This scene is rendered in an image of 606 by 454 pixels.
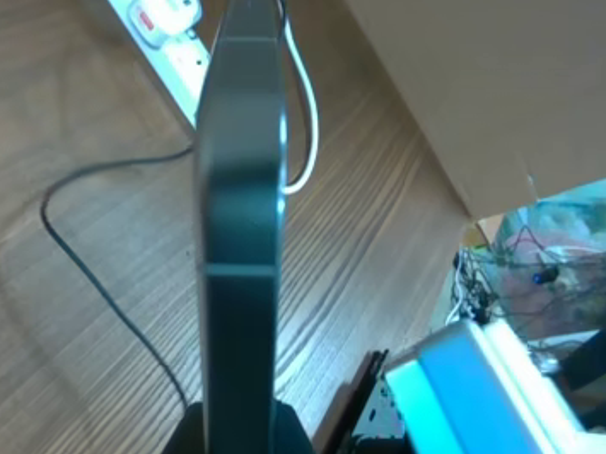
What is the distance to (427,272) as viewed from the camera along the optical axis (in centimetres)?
81.1

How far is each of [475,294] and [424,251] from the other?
72.43 inches

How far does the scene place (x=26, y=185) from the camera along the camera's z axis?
0.41 meters

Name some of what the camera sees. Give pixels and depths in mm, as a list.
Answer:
- phone [241, 236]: 56 mm

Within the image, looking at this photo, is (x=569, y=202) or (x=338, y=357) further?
(x=569, y=202)

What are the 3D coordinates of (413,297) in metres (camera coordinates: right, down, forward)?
(0.147, 0.096, 0.766)

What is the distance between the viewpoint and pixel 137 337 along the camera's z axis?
0.45 metres

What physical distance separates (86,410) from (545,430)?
36.6cm

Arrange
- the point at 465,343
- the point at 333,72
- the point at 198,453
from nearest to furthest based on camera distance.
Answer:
the point at 198,453 < the point at 465,343 < the point at 333,72

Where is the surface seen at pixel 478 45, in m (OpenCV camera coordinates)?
(0.246, -0.257, 0.816)

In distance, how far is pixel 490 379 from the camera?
0.12 metres

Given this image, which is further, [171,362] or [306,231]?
[306,231]

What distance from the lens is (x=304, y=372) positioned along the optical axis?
575mm

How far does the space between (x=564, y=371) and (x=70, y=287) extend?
170.1 cm

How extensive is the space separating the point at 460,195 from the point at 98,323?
0.69 meters

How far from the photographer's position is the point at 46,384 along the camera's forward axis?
1.246 feet

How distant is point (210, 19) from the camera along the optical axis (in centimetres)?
62.5

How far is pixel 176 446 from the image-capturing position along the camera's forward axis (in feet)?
0.24
